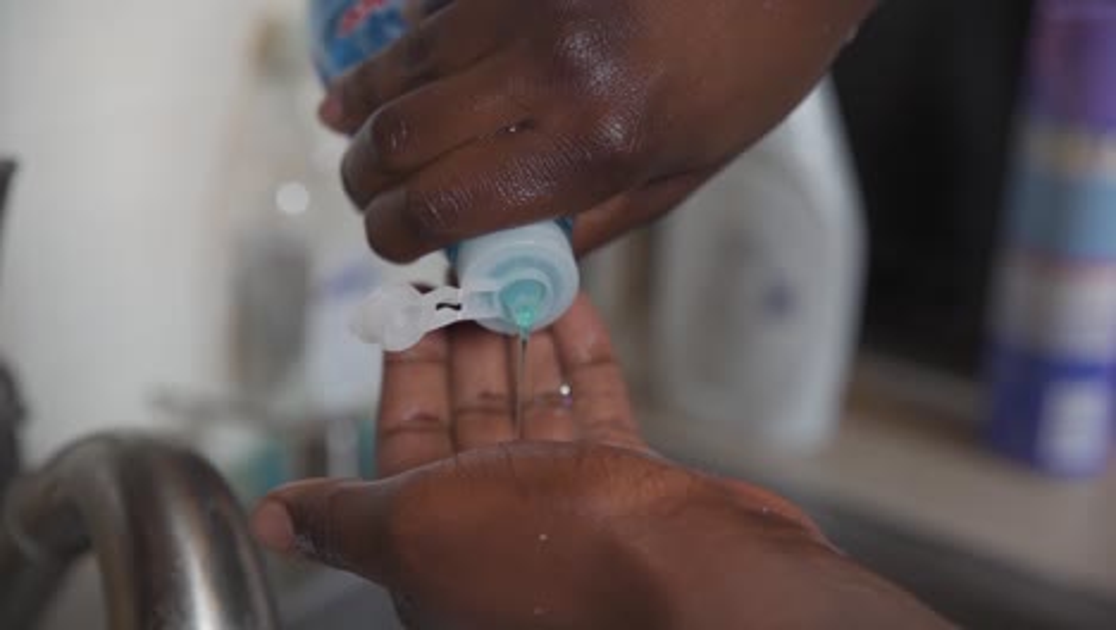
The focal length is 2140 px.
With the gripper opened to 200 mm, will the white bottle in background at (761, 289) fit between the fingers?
Yes.
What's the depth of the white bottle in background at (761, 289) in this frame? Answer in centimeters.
Approx. 117.0 cm.
